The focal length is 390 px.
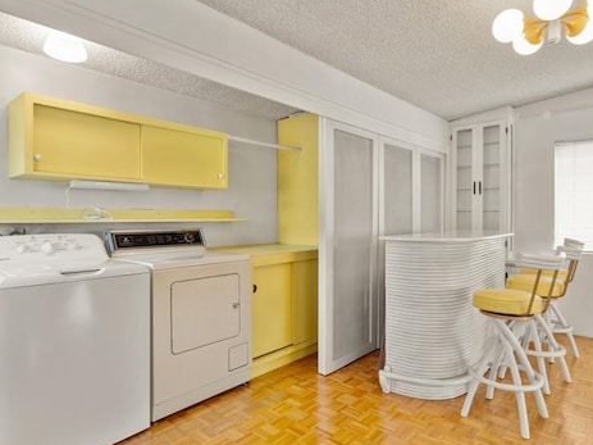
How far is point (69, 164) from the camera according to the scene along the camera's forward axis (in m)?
2.35

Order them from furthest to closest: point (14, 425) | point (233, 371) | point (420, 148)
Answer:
1. point (420, 148)
2. point (233, 371)
3. point (14, 425)

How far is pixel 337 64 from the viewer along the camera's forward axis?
292 cm

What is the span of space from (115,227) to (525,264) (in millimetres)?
2674

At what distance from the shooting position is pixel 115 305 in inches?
82.5

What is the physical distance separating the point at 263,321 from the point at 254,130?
1751 millimetres

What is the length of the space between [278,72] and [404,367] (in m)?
2.16

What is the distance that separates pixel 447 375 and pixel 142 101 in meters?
2.89

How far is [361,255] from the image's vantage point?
3.34 metres

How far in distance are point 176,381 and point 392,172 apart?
255 centimetres

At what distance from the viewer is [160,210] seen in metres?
2.94

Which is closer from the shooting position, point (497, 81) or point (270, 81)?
point (270, 81)

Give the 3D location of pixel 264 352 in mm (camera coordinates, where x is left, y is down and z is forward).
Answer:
(241, 1006, 3034)

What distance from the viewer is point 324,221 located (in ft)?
9.69

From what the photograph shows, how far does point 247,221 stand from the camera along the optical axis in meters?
3.60

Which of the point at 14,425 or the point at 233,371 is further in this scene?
the point at 233,371

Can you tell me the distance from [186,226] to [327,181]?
1194 millimetres

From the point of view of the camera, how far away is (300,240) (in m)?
3.64

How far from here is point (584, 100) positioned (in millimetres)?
3695

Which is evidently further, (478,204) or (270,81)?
(478,204)

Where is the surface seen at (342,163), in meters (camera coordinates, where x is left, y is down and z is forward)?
(-0.38, -0.48, 3.11)

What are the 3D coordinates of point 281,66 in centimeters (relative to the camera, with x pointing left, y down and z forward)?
(10, -103, 256)

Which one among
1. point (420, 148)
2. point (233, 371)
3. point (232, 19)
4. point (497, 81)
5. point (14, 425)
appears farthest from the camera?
point (420, 148)
